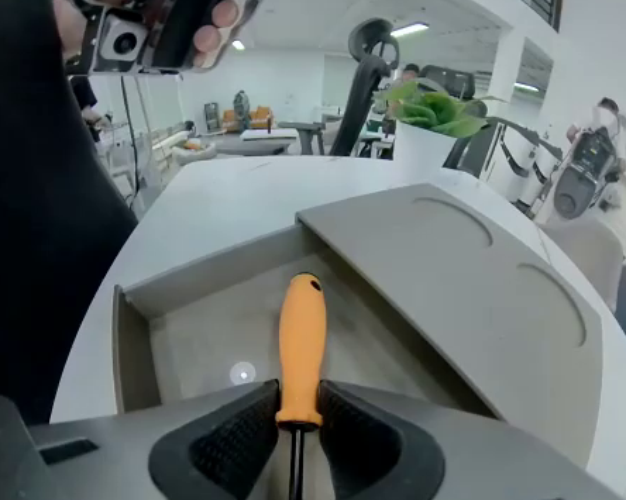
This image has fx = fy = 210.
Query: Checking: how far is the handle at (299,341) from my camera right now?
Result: 10.5 cm
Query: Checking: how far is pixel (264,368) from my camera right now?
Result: 11.3 cm
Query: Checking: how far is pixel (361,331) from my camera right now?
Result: 13.8 cm
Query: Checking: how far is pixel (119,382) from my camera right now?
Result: 6.3 cm
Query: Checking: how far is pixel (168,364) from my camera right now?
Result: 10.5 cm
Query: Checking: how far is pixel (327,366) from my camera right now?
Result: 11.7 cm
